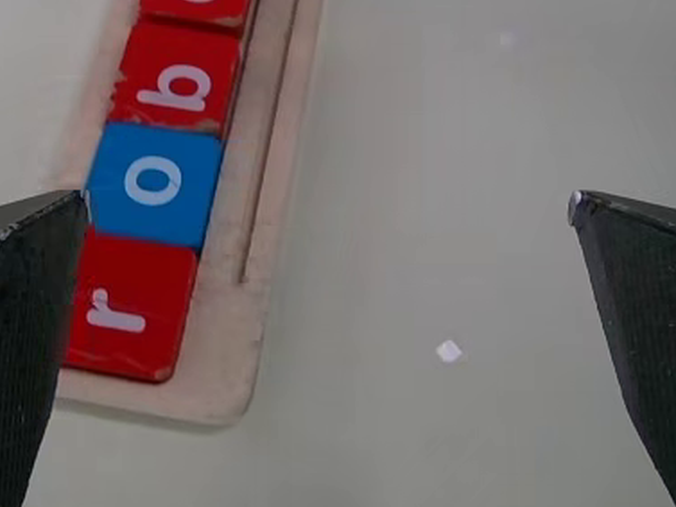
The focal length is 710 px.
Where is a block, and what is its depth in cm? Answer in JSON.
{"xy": [153, 178], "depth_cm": 17.8}
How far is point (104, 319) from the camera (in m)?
0.16
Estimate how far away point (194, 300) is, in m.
0.17
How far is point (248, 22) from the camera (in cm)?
20.5
